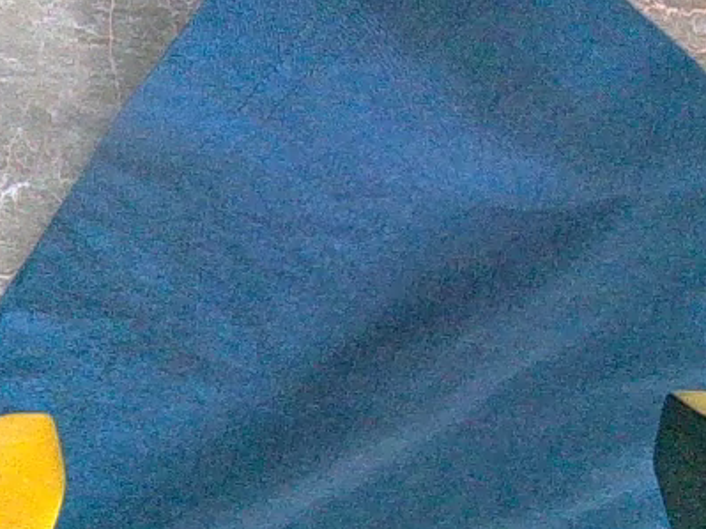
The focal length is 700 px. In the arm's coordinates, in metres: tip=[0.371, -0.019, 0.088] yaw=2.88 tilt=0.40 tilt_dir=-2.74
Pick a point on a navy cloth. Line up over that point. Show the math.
Navy cloth: at (353, 321)
Where the gripper would land: (259, 258)
Error right in the picture ≈ 0.022 m
Error up in the picture ≈ -0.018 m
Picture right, in the arm's axes = (cos(yaw), sin(yaw)) = (cos(2.88), sin(2.88)) = (-0.966, 0.259)
Picture up, in the arm's axes = (-sin(yaw), cos(yaw)) = (-0.259, -0.966)
Move = error right * picture right + error up * picture up = 0.022 * (-0.966, 0.259) + (-0.018) * (-0.259, -0.966) = (-0.017, 0.023) m
New position = tip + move = (0.371, -0.019) + (-0.017, 0.023) = (0.354, 0.004) m
Distance to move = sqrt((-0.017)^2 + 0.023^2) = 0.029 m
Already lined up (within 0.02 m)? 0.029 >= 0.02, so no
